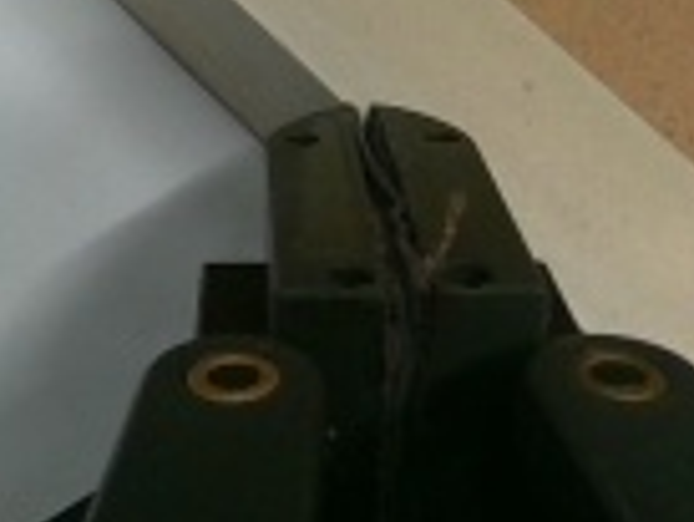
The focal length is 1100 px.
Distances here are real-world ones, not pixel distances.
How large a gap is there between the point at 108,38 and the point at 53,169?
0.020m

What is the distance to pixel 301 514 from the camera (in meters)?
0.061

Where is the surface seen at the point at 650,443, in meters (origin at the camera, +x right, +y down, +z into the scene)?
(0.018, 0.011, 0.068)

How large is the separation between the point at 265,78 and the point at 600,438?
7.5 cm

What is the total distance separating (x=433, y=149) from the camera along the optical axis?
9.9cm

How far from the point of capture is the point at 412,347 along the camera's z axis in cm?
8.1

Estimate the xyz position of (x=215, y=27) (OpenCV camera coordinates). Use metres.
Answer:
(-0.016, -0.029, 0.133)

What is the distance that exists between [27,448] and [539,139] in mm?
71

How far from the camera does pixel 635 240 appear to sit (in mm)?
132

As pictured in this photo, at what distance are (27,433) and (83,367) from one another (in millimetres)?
10

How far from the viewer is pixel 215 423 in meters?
0.068

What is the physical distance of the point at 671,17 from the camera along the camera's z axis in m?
0.170

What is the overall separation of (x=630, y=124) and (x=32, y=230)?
0.079 meters

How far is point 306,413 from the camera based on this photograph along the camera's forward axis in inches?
2.72

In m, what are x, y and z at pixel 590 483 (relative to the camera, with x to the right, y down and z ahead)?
(0.014, 0.013, 0.065)

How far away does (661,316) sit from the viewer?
12.6 centimetres

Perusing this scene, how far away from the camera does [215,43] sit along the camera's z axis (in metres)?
0.134

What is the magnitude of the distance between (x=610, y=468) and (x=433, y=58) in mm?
81
